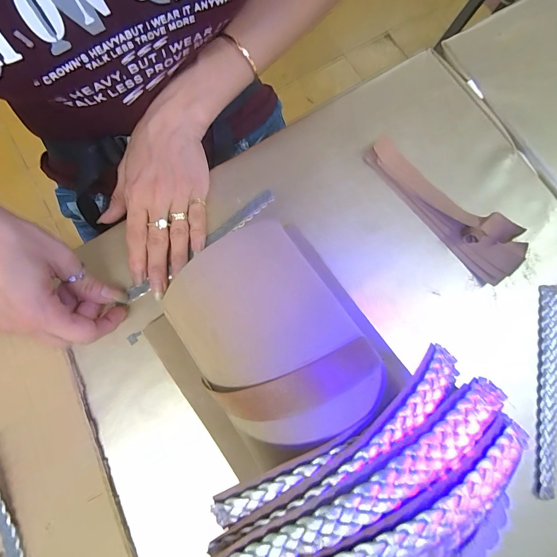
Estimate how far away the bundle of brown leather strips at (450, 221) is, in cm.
28.1
